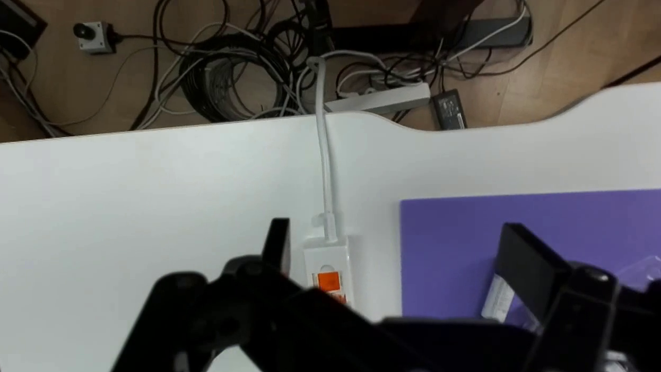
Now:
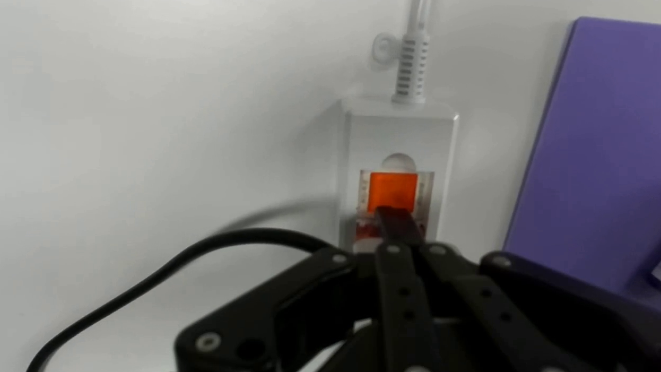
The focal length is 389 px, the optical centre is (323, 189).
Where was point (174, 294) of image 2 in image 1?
hidden
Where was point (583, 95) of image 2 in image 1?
[414, 226]
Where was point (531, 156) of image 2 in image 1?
[399, 255]
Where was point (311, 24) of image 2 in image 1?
[288, 212]
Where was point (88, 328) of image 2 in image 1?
hidden
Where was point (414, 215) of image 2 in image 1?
[340, 290]
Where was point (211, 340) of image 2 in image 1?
on the gripper
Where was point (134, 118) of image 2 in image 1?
[216, 258]
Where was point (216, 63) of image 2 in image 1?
[250, 232]
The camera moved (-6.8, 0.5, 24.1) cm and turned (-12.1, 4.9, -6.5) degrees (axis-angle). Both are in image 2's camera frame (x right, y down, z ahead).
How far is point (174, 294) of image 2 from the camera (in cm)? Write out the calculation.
In image 1: hidden, so can't triangulate
Depth by eye ~ 24.1 cm
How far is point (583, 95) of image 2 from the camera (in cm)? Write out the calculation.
In image 1: (414, 226)
Lens distortion: small
Corrected for the turn = (414, 226) rotated by (12.1, -4.9, 6.5) degrees = (379, 152)
Disparity in x = 379 - 583 = -204 px
Pixels from centre = 379 - 323 = 56 px
Depth = (focal length * move right - pixels from centre * move ahead) / disparity = (389 * (-6.8) - 56 * 24.1) / (-204) = (-2645.2 - 1349.6) / (-204) = -3994.8 / (-204) = 19.6 cm
